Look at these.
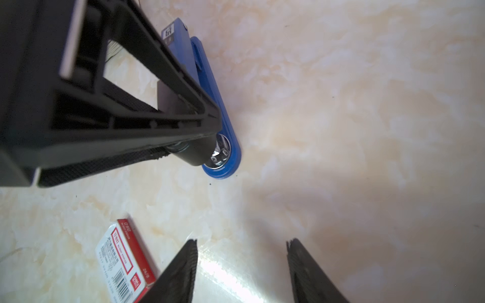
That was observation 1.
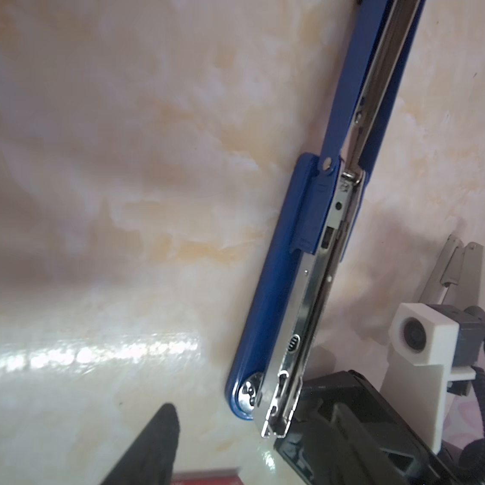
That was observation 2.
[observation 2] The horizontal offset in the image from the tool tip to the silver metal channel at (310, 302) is 0.036 meters right.
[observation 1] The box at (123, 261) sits 0.154 meters from the camera.
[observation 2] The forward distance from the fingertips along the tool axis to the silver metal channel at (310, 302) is 0.079 meters.
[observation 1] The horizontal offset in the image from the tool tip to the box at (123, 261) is 0.106 meters left.
